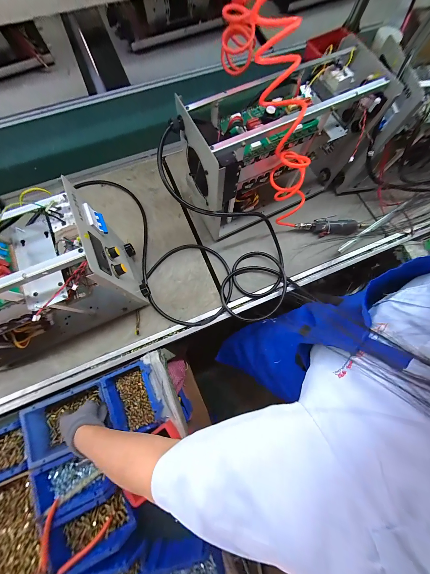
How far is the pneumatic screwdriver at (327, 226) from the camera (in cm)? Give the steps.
Opposite edges: (294, 229), (369, 225)
True span parallel to the image plane ≈ 25.5 cm
Apparent span = √((369 - 294)² + (229 - 225)²) = 75 px
Focal length ≈ 200 px
Depth = focal length · true span / apparent span = 200 · 25.5 / 75 = 68.0 cm
